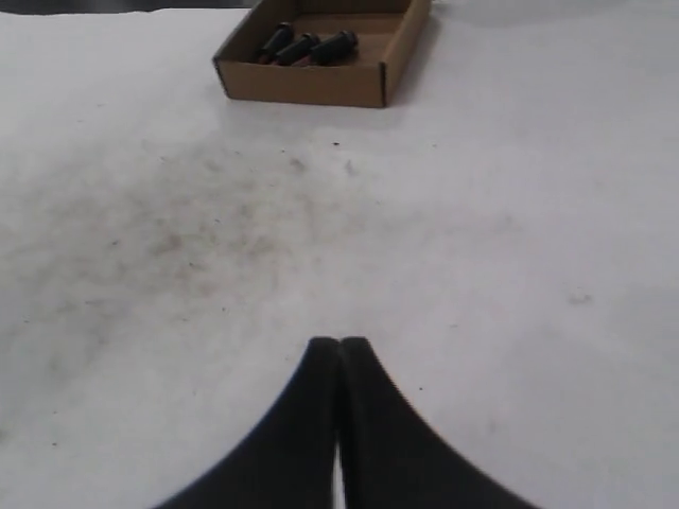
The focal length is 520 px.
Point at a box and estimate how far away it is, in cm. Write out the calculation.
Pixel: (308, 86)
Opposite edges: (215, 54), (412, 54)
Size in the image = 412 - 215 = 197 px
Physical size ≈ 16.4 cm
Distance from the camera = focal length * physical size / size in the image = 520 * 16.4 / 197 = 43.3 cm
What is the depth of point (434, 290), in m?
0.292
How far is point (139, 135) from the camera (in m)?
0.437
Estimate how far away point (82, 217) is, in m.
0.378
